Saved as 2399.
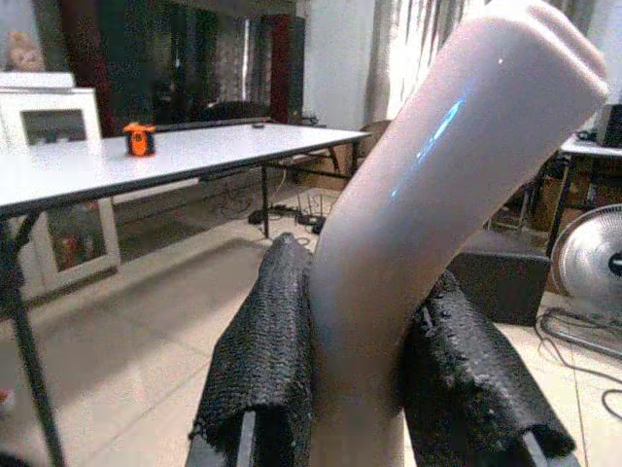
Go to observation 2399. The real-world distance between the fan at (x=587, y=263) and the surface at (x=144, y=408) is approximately 57.2 inches.
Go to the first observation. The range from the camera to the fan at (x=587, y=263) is 52.4 inches.
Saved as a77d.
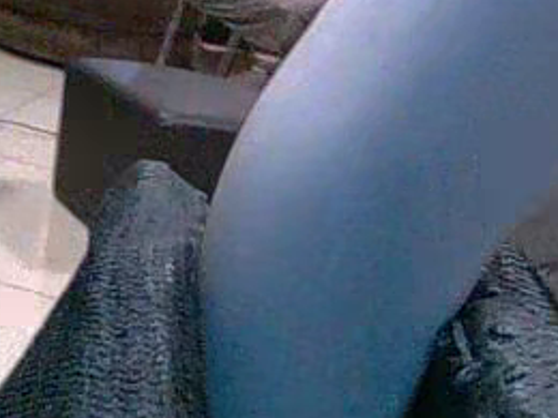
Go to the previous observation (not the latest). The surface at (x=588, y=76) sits 2.4 inches from the camera.
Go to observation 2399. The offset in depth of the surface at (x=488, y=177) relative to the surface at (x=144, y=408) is -38.7 inches.
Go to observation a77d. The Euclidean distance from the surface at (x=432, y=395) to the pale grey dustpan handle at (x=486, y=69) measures 1.0 inches.
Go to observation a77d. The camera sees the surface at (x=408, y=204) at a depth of 2.6 inches.
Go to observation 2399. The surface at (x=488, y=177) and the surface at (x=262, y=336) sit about 1.7 inches from each other.
